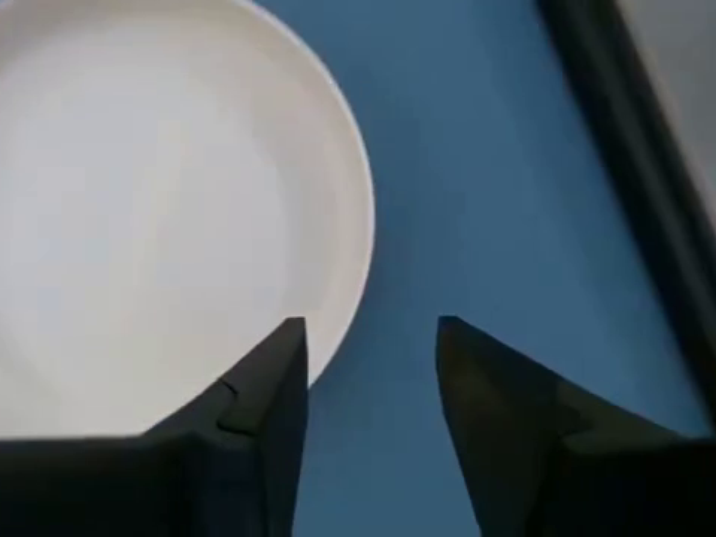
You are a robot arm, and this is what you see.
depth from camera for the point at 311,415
8.0 in

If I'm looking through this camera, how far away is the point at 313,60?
7.6 in

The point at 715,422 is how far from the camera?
8.5 in

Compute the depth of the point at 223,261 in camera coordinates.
7.8 in

